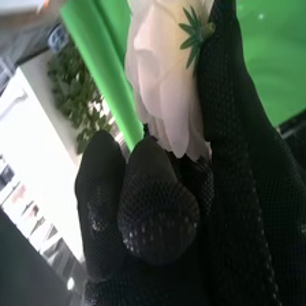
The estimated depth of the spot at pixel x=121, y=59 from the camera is 118 centimeters.
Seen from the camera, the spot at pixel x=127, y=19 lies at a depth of 108 centimeters.
